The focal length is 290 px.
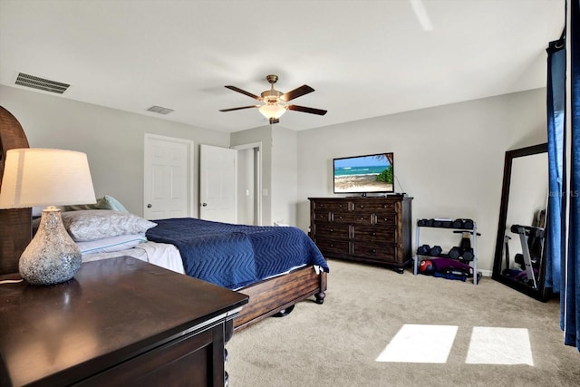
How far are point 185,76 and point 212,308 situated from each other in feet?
9.70

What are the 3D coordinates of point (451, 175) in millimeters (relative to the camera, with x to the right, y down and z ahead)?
(2291, -257, 4133)

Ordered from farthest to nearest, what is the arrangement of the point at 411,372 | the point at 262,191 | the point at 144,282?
the point at 262,191 → the point at 411,372 → the point at 144,282

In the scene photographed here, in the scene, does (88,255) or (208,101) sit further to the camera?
(208,101)

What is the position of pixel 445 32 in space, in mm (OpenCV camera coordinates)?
(1237, -1284, 2322)

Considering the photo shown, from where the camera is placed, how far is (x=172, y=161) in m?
4.87

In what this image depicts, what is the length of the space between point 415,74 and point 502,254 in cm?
248

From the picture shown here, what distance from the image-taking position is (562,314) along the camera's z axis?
180cm

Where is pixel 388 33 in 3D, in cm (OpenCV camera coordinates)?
(79, -129, 235)

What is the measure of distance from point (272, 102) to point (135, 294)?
101 inches

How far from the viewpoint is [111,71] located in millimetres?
2982

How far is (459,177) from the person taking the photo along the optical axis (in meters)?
4.08

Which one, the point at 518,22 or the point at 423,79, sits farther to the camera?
the point at 423,79

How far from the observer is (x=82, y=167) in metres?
1.18

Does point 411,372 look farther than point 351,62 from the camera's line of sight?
No

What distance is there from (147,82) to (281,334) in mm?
2998

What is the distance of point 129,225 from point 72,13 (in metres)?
1.56

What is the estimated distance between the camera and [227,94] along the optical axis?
146 inches

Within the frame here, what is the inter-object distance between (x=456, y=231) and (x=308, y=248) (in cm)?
226

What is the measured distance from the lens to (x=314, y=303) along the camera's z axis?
286cm

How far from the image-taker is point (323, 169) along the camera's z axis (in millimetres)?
5418

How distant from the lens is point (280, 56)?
2713 mm

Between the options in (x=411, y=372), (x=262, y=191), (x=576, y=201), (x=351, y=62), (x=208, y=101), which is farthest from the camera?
(x=262, y=191)
